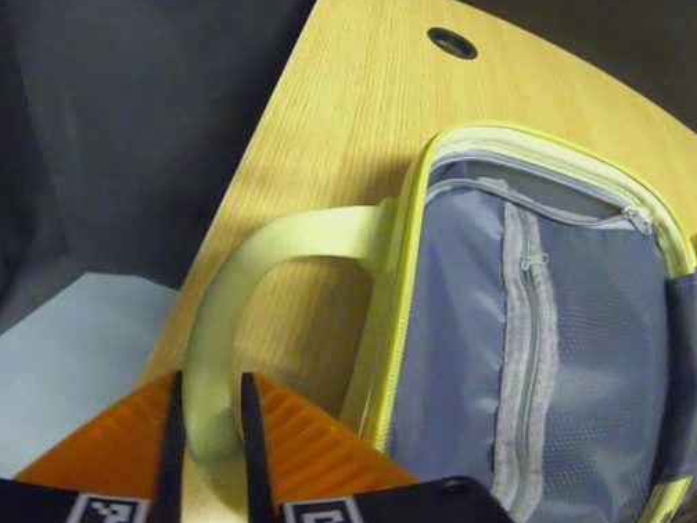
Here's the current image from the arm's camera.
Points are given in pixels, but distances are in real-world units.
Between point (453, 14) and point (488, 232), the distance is 318 mm.
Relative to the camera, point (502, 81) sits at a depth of 348 mm.
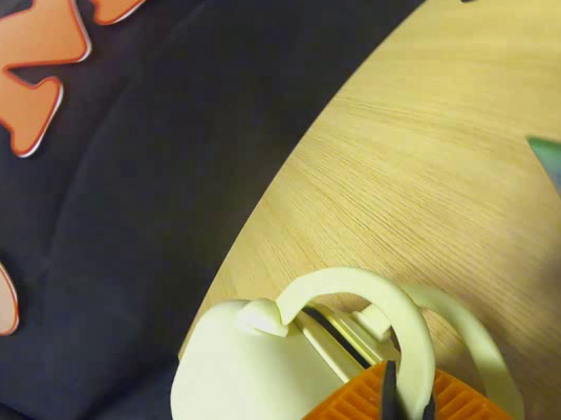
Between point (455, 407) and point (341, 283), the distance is 70 mm.
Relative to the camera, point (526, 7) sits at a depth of 189 mm.
